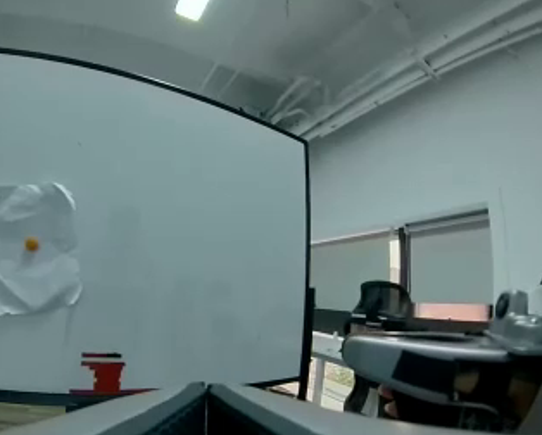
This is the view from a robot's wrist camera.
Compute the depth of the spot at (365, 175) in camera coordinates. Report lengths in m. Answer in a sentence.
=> That's 2.80 m.
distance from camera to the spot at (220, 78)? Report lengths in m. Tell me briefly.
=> Approximately 2.89 m.
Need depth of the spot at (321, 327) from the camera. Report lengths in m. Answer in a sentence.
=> It's about 2.56 m away.
